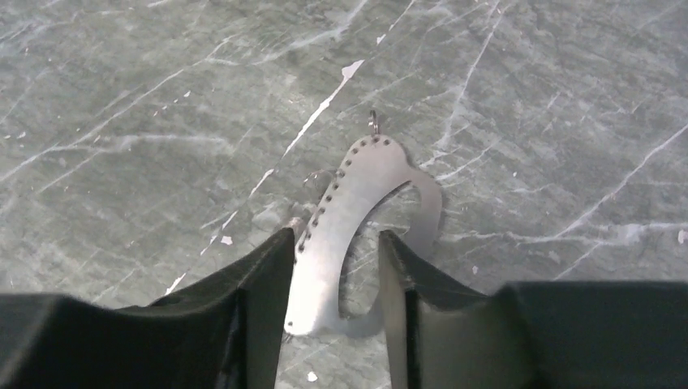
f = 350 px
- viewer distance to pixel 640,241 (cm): 23.6
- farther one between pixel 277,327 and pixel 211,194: pixel 211,194
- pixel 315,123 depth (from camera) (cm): 27.4
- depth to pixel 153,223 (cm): 26.5
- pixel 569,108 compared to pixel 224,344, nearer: pixel 224,344
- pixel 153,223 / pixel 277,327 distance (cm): 19.5
